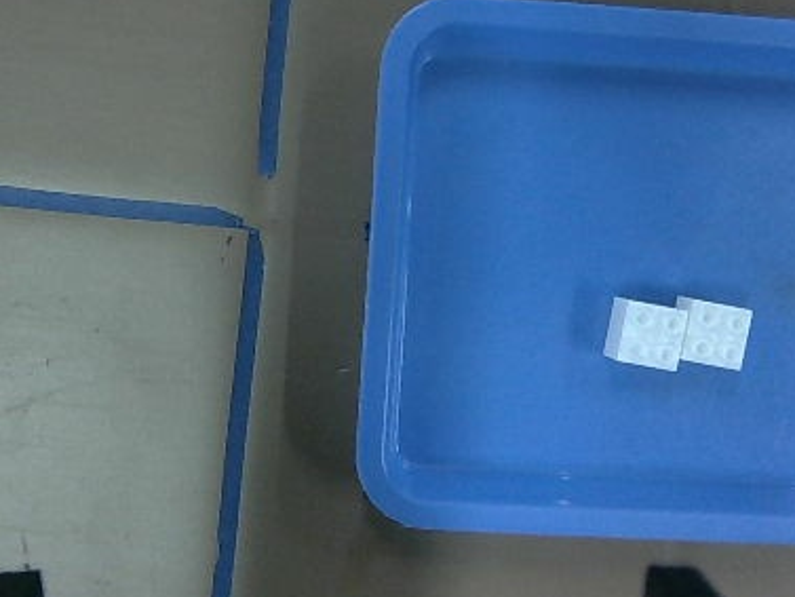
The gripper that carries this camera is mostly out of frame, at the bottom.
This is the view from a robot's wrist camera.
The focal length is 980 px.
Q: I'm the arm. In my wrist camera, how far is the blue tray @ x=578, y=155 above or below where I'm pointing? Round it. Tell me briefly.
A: Target offset 6cm up.
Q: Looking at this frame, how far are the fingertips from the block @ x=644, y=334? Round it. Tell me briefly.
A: 38cm in a straight line.
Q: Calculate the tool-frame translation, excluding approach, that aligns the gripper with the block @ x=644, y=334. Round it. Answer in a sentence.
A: Move 18cm to the right and 3cm down.
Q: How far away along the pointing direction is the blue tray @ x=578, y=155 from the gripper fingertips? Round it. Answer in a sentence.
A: It's 36cm.
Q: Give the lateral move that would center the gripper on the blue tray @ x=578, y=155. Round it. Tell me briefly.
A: Just about 15cm to the right.
